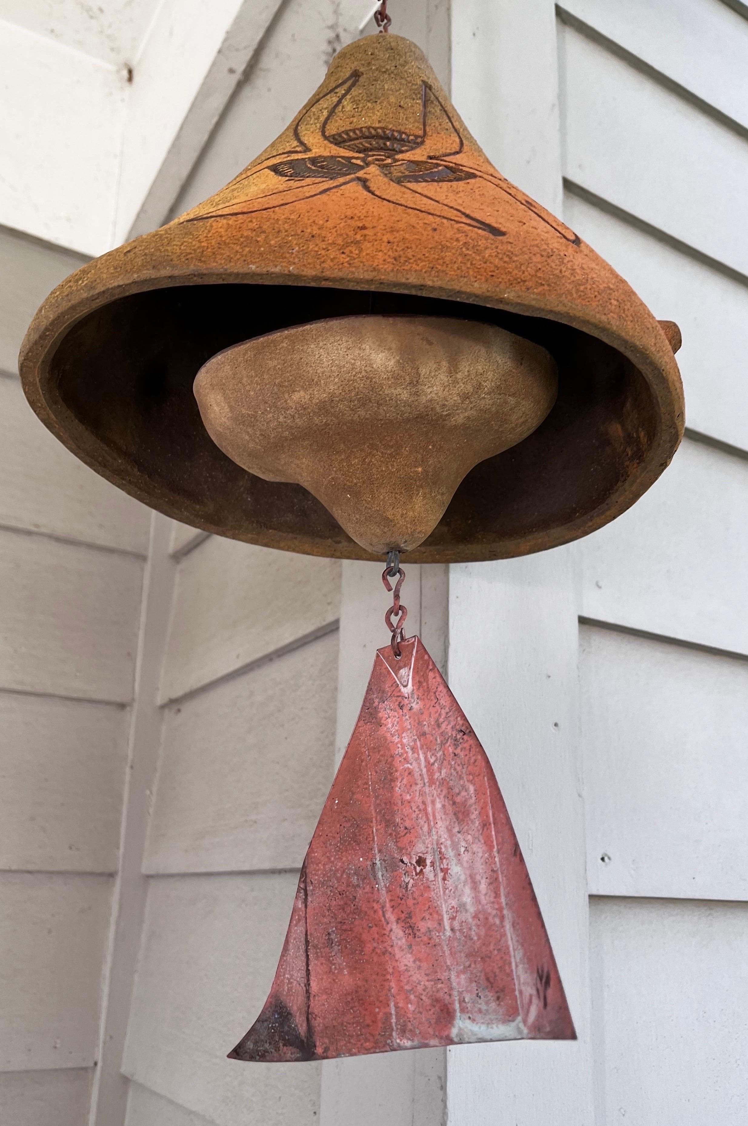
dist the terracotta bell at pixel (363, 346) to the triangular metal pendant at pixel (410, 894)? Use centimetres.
16.1

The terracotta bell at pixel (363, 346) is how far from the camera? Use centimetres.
39.4

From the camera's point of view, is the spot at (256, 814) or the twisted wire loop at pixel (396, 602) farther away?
spot at (256, 814)

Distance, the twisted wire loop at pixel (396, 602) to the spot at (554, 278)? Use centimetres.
13.0

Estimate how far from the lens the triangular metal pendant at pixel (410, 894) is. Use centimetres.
39.7

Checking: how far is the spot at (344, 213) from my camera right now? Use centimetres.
36.2

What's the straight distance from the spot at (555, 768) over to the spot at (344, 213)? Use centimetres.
24.3

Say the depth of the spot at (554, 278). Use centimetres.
36.0

